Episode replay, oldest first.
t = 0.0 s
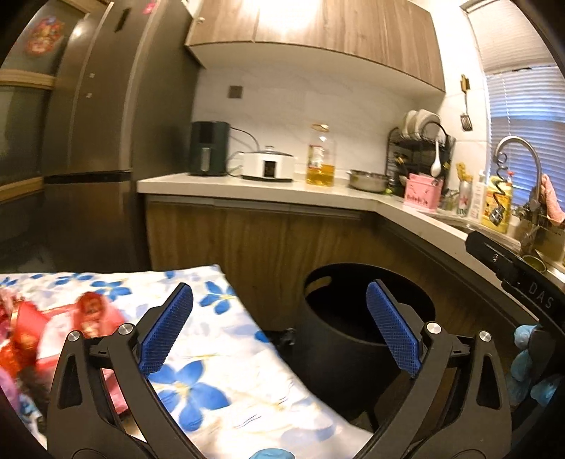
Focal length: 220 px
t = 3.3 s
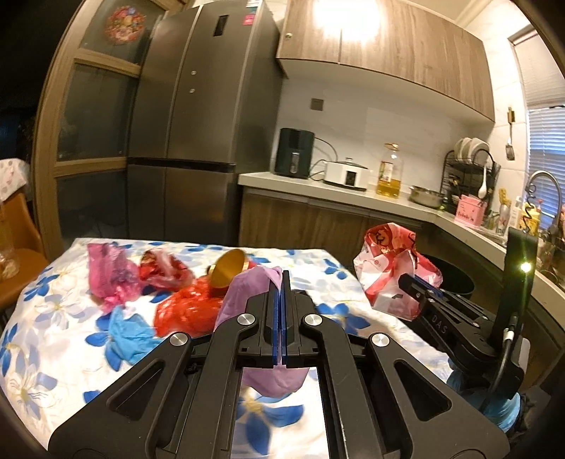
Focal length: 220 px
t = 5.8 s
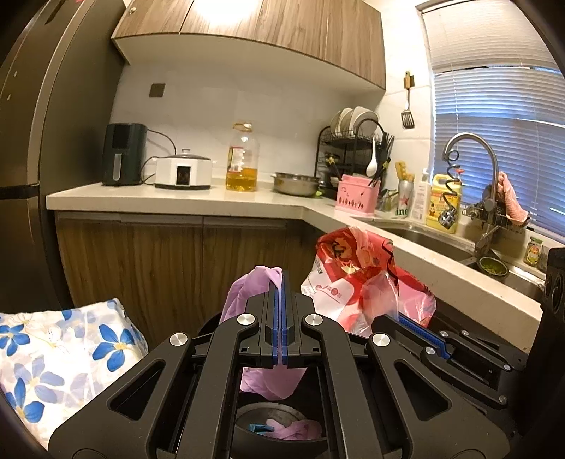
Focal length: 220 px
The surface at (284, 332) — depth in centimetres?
Approximately 7.9 cm.
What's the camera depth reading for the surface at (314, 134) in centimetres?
Approximately 129.6 cm.
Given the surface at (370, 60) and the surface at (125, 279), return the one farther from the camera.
The surface at (370, 60).
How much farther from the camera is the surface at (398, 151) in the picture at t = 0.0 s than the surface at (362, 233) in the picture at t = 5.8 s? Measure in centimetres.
105.8 cm.
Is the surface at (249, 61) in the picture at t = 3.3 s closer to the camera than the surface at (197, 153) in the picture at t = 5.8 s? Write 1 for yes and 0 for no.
1
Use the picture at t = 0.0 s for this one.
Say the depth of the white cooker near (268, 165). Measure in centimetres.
Approximately 98.2 cm.
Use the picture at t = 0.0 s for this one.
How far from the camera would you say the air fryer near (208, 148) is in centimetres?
Approximately 99.6 cm.
